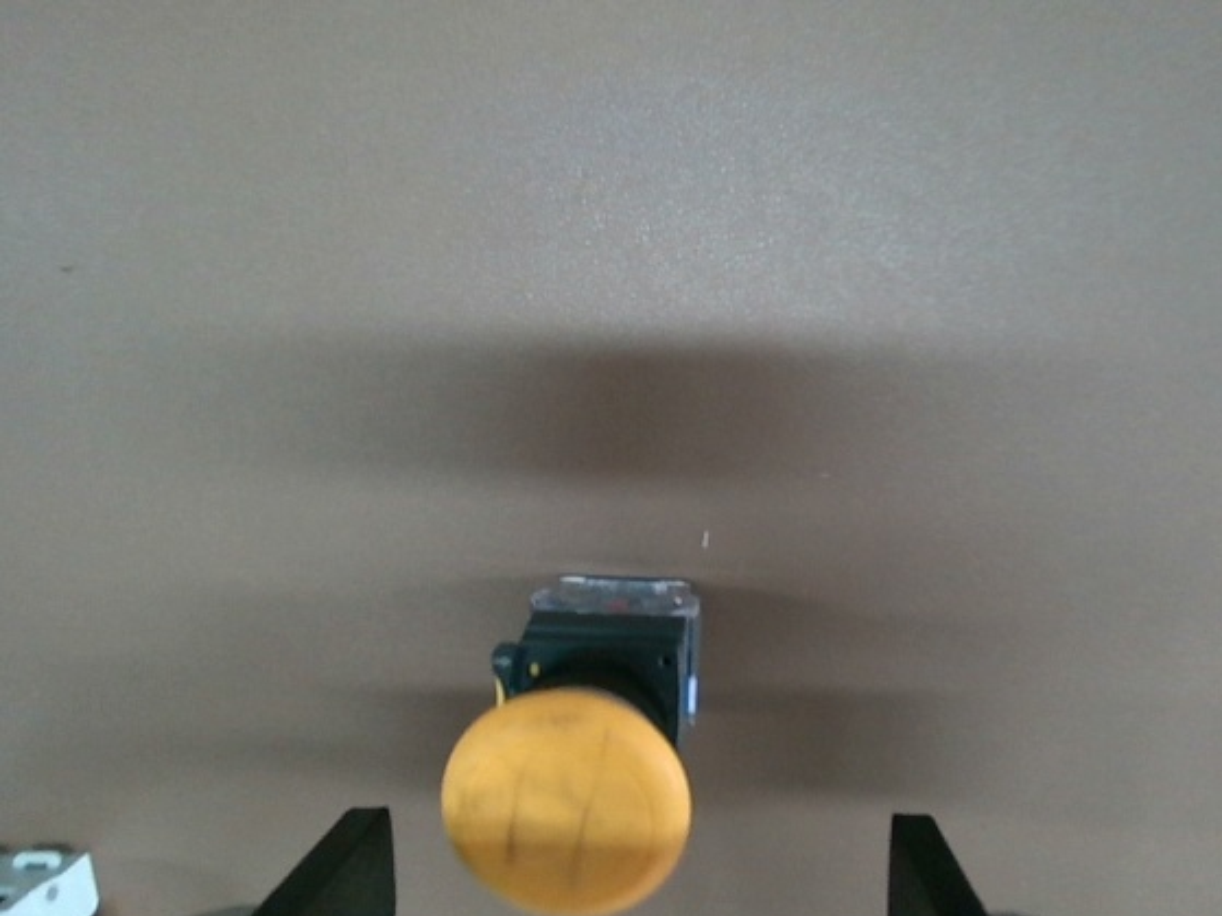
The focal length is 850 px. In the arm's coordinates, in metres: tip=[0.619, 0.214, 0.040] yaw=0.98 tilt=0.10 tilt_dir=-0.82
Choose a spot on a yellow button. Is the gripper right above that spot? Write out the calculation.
Yellow button: at (569, 805)
Where the gripper would land: (662, 736)
Error right in the picture: about -0.008 m
Error up in the picture: about 0.027 m (as if seen from straight overhead; perspective puts the point's pixel below the landing spot)
Picture right, in the arm's axes = (cos(yaw), sin(yaw)) = (cos(0.98), sin(0.98)) = (0.557, 0.830)
Picture up, in the arm's axes = (-sin(yaw), cos(yaw)) = (-0.830, 0.557)
Move = error right * picture right + error up * picture up = -0.008 * (0.557, 0.830) + 0.027 * (-0.830, 0.557) = (-0.027, 0.008) m
New position = tip + move = (0.619, 0.214) + (-0.027, 0.008) = (0.592, 0.222) m
Length of the move = sqrt((-0.027)^2 + 0.008^2) = 0.028 m
Lined up (within 0.02 m)? 0.028 >= 0.02, so no
